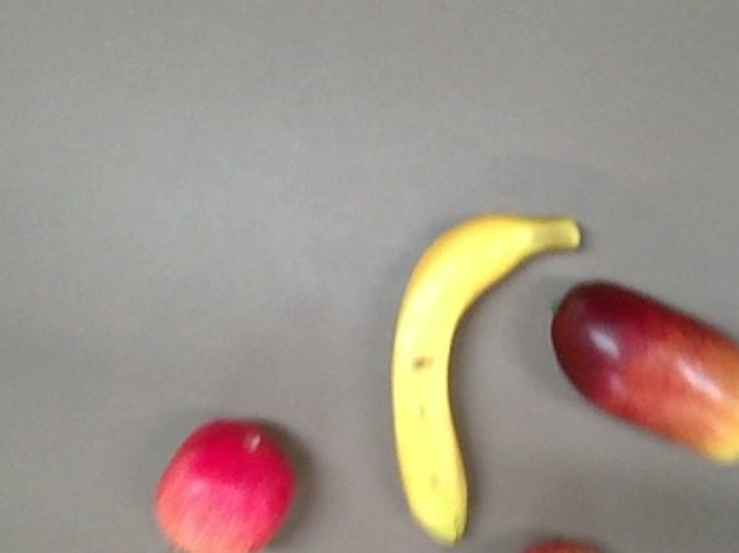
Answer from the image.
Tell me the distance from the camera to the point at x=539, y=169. 46.1 cm
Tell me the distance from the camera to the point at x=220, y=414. 50.1 cm
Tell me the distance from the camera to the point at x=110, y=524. 51.7 cm
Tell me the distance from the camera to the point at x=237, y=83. 49.7 cm
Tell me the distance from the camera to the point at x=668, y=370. 39.5 cm
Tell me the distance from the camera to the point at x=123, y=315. 51.4 cm
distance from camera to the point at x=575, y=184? 45.7 cm
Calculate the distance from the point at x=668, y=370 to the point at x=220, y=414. 26.4 cm
